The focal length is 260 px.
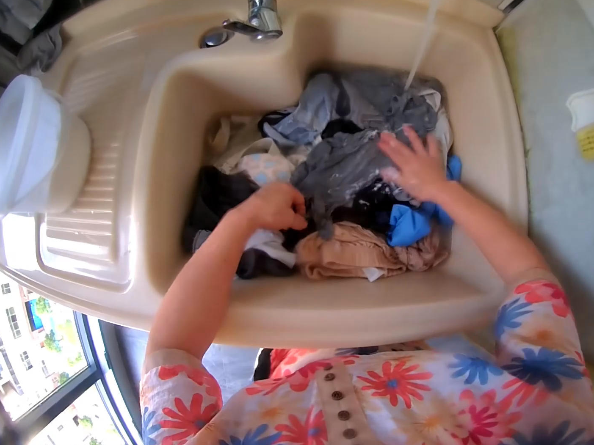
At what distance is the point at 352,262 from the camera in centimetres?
41.4

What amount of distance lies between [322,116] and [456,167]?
281 mm

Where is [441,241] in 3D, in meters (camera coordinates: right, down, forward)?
(0.287, 0.040, 0.464)

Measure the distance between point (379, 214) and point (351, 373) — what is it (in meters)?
0.29

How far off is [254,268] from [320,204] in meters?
0.15

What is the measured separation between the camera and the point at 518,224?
30.9 centimetres

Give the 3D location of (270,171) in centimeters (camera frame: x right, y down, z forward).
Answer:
(-4.5, -8.5, 43.1)

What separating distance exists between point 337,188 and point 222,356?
1205 millimetres

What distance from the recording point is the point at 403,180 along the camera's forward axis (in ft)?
1.35

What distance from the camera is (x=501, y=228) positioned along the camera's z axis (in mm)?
303

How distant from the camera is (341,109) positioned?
453mm

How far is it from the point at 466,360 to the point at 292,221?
0.931ft

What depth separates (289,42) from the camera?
0.33 metres

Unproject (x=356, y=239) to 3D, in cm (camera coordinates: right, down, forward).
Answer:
(9.7, 2.8, 41.8)

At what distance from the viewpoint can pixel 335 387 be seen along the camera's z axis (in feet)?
0.72

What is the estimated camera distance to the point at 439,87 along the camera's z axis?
0.46 metres

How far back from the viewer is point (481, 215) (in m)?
0.33

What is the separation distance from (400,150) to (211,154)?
353 mm
